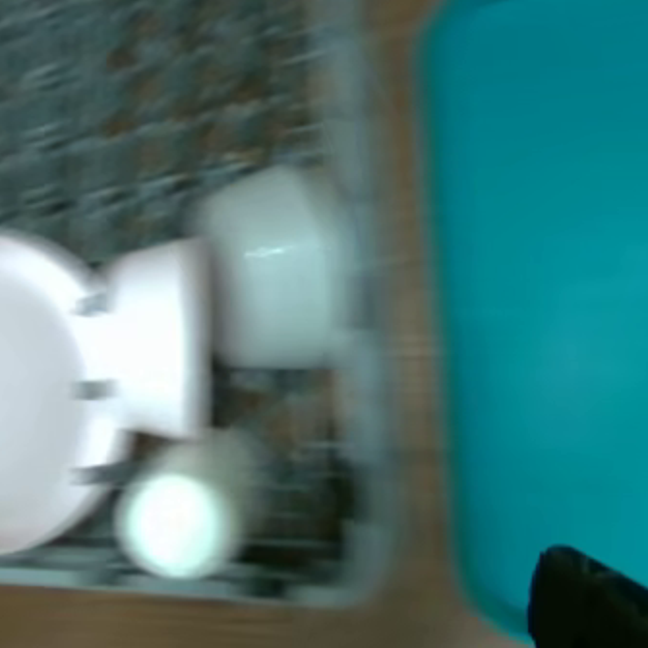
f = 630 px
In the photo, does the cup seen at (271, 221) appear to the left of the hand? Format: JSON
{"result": false}
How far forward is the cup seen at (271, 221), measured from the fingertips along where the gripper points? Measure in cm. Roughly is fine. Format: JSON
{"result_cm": 24}
